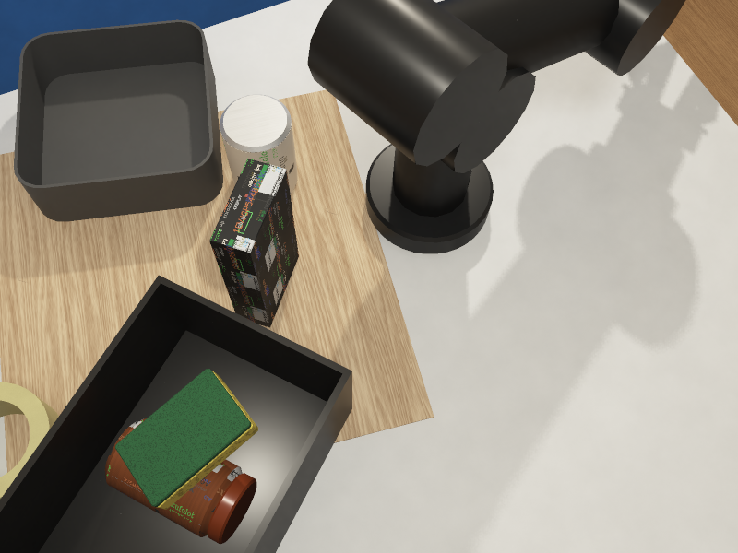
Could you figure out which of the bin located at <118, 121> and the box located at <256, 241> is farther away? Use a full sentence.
Checking the bin located at <118, 121> against the box located at <256, 241>, the farther from the camera turns out to be the bin.
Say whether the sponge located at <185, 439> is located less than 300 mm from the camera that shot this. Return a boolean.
False
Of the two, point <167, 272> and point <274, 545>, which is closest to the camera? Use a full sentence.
The nearer to the camera, of point <167, 272> and point <274, 545>, is point <274, 545>.
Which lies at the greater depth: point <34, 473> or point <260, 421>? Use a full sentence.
For point <34, 473> versus point <260, 421>, the deeper object is point <260, 421>.
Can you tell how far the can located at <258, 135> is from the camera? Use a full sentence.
The scene depth at the can located at <258, 135> is 775 mm.
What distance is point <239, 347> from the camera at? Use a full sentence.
Relative to the camera, point <239, 347> sits at a depth of 748 mm.
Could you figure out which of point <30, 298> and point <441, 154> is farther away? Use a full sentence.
Comparing point <30, 298> with point <441, 154>, the object at greater depth is point <30, 298>.
